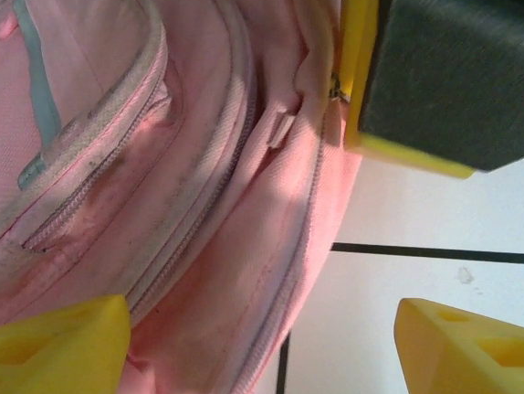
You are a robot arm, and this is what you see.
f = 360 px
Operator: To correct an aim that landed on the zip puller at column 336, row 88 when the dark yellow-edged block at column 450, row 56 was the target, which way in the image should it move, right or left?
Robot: Right.
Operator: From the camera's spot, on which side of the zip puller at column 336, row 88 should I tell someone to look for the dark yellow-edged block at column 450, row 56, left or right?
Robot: Right.
